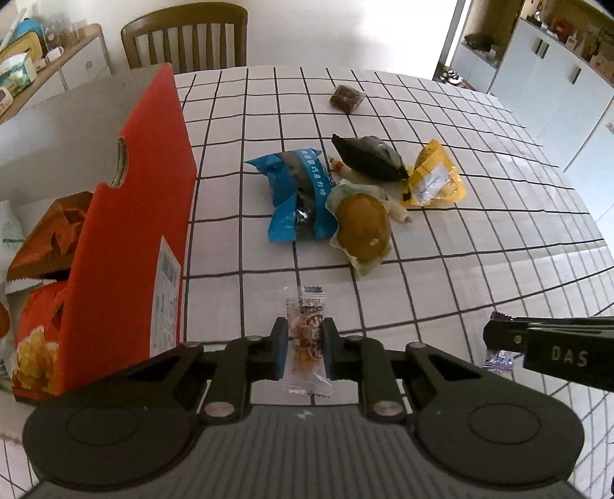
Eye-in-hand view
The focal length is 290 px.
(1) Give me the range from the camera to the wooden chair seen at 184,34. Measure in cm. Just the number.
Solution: 64.9
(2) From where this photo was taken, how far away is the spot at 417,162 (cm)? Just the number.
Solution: 20.7
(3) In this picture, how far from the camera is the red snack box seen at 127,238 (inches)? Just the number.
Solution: 4.0
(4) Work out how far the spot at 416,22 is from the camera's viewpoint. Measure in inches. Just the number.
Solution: 28.3
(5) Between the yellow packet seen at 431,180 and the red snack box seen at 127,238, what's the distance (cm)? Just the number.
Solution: 20.4
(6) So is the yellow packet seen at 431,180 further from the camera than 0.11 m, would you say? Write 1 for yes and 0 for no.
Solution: 1
